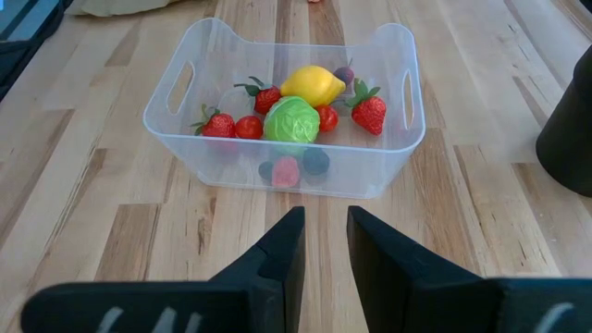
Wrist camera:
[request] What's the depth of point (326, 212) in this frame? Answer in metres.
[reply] approx. 0.256 metres
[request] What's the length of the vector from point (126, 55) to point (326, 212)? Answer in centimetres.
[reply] approx. 32.9 centimetres
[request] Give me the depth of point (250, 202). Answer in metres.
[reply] approx. 0.264 metres
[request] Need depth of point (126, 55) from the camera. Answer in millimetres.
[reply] approx. 381 millimetres
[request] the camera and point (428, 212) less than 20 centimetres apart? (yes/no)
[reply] no
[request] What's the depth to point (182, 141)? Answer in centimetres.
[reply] approx. 21.0 centimetres
